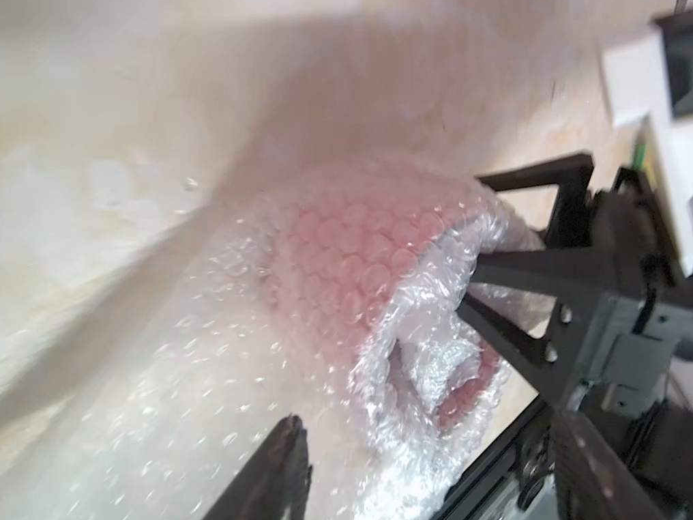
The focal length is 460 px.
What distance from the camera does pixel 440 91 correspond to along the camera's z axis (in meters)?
0.255

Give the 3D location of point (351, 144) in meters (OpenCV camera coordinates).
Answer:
(0.003, -0.056, 0.231)

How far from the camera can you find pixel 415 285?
0.570ft

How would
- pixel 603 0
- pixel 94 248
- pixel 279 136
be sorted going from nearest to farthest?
1. pixel 94 248
2. pixel 279 136
3. pixel 603 0

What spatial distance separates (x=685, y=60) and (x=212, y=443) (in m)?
0.251

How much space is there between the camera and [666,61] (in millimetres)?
137

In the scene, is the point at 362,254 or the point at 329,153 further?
the point at 329,153

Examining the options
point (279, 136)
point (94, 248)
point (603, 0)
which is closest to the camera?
point (94, 248)

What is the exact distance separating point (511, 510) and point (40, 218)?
0.449 metres

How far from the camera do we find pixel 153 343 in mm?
209

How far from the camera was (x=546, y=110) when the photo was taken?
1.047 ft

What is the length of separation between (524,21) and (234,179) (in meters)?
0.214

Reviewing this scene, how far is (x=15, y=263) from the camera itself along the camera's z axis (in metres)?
0.173

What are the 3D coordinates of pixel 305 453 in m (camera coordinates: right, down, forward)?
(-0.007, 0.036, 0.102)

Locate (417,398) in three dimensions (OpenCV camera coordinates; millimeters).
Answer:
(31, 52, 196)

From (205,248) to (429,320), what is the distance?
9.8cm

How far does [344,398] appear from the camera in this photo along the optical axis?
17.4 cm

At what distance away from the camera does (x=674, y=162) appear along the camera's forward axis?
150mm

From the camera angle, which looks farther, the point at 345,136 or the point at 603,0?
the point at 603,0

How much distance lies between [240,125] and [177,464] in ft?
0.474

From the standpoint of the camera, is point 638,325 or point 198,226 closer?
point 638,325

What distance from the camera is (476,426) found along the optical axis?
21.6 cm

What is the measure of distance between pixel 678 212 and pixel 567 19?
0.213m
